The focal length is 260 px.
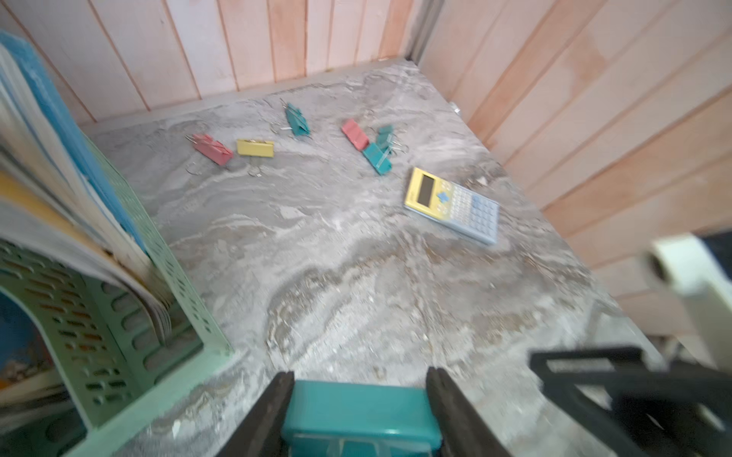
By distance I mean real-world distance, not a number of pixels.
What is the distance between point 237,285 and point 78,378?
0.474ft

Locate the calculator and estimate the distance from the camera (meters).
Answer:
[450,205], 0.422 meters

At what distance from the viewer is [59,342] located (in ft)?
0.637

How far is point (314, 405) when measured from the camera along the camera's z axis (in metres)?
0.072

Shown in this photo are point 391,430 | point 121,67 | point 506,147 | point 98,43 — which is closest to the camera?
point 391,430

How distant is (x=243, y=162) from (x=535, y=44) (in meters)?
0.513

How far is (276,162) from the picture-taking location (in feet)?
1.297

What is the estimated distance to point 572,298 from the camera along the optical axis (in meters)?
0.422

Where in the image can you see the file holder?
(131, 355)

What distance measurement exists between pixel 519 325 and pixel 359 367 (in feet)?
0.817

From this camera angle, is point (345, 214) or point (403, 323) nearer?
point (403, 323)

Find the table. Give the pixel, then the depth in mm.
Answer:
(316,257), 350 mm

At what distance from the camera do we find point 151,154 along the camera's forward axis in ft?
1.160

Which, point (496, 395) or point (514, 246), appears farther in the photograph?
point (514, 246)

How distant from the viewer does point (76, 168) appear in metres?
0.138

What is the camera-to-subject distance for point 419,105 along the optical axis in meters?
0.531

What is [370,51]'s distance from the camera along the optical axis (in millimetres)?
552

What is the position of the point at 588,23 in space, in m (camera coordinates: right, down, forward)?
(0.335, -0.289, 0.374)

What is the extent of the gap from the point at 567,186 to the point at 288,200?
50.1 cm

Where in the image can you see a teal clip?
[360,416]

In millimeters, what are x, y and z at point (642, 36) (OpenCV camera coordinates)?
(376, -246, 341)
